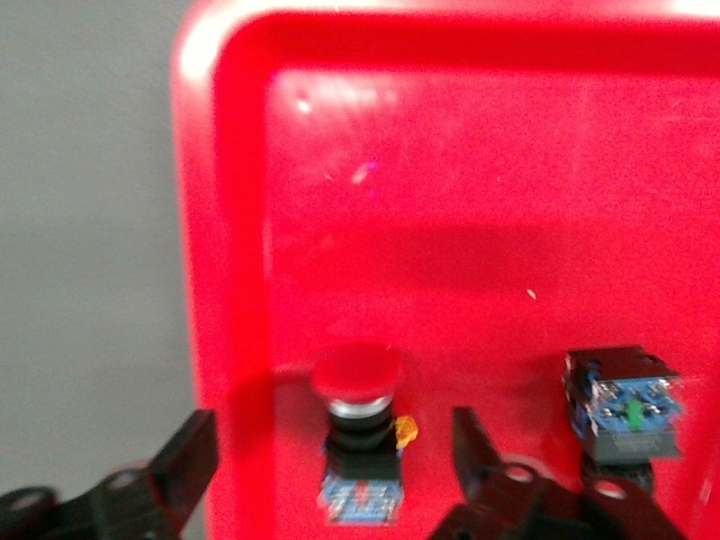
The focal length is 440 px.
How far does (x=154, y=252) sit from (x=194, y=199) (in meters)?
0.048

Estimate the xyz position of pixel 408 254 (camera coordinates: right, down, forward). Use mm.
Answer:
(19, -9, 187)

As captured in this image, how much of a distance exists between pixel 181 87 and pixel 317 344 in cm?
11.7

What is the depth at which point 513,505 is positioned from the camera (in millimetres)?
94

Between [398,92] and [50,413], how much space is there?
22.8cm

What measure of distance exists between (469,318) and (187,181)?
0.423ft

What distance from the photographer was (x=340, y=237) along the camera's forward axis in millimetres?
185

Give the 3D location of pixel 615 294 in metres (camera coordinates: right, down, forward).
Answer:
(0.110, 0.008, 0.189)

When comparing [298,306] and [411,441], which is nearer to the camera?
[298,306]

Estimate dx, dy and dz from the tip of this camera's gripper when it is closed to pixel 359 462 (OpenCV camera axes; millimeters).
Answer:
(9, 20, 25)

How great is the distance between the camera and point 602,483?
0.101 m

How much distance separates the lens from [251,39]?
0.147 metres

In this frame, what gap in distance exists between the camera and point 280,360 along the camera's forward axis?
0.666 ft

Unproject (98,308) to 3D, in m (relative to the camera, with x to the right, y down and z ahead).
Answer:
(-0.123, 0.016, 0.201)

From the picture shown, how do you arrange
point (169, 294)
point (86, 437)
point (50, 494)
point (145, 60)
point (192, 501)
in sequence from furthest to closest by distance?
point (86, 437), point (169, 294), point (145, 60), point (192, 501), point (50, 494)

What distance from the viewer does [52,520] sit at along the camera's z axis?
9.9 centimetres

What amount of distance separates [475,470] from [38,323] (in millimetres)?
205

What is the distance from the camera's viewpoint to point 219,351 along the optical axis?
0.179 metres

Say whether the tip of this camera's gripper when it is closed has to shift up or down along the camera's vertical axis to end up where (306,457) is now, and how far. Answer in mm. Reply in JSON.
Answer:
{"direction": "down", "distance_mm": 30}

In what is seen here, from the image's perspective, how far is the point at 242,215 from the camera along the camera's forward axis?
174 millimetres

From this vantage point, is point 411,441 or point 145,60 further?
point 411,441

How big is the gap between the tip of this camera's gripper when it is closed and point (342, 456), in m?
0.031

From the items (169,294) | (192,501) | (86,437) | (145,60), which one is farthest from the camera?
(86,437)

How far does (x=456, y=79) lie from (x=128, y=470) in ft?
0.546

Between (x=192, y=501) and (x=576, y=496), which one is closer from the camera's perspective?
(x=576, y=496)

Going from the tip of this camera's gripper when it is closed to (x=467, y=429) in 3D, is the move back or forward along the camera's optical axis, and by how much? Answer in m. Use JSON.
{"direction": "back", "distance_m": 0.030}

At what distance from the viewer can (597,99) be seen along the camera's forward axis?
0.546ft
